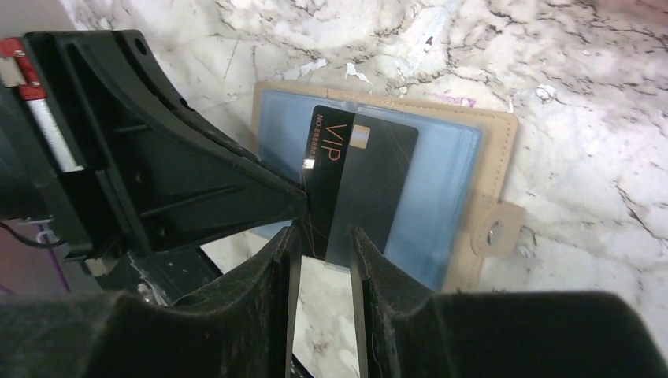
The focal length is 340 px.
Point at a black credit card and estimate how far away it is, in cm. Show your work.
Location: (360, 146)
Endpoints: (332, 262), (367, 117)
Apparent size = sqrt((367 - 332)**2 + (262 - 117)**2) = 149 px
Actual size ~ 8.4 cm
Depth = focal length * actual size / apparent size = 340 * 8.4 / 149 = 19.2 cm
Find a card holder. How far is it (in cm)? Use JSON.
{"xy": [495, 216], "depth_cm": 16.4}
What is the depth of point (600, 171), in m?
0.146
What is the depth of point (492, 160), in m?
0.166
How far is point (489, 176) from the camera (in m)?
0.167
